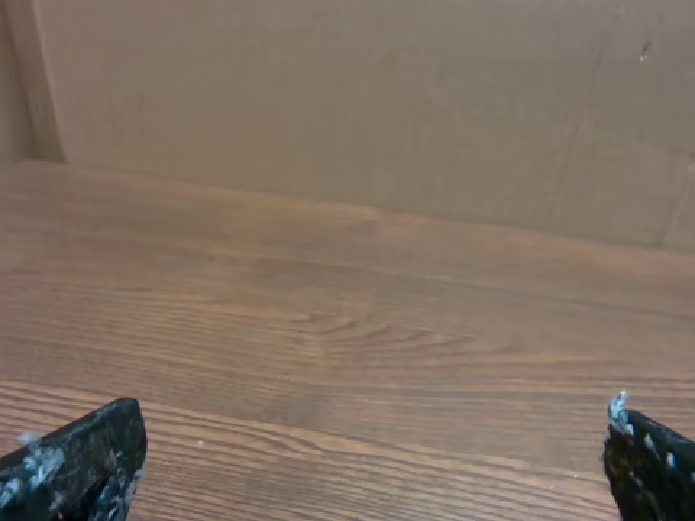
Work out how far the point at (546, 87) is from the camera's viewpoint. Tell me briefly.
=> It's 52.6 centimetres away.
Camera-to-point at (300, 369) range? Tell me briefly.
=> 35.5 centimetres or so.
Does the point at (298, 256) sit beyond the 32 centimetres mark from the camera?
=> yep
